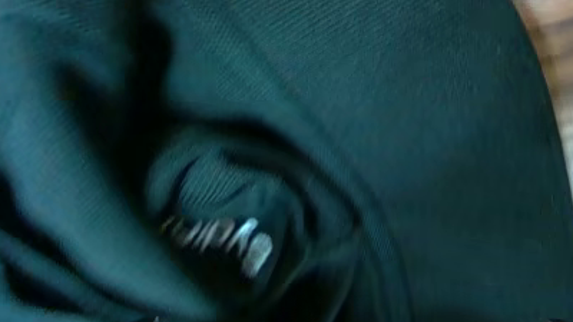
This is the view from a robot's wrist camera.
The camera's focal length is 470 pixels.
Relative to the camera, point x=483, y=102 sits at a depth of 4.6 in.
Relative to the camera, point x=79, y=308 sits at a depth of 6.1 in.
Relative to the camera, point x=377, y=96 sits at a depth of 4.9 in.
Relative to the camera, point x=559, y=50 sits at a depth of 4.3 in.
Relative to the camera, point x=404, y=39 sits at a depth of 4.6 in.
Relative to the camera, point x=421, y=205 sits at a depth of 5.2 in.
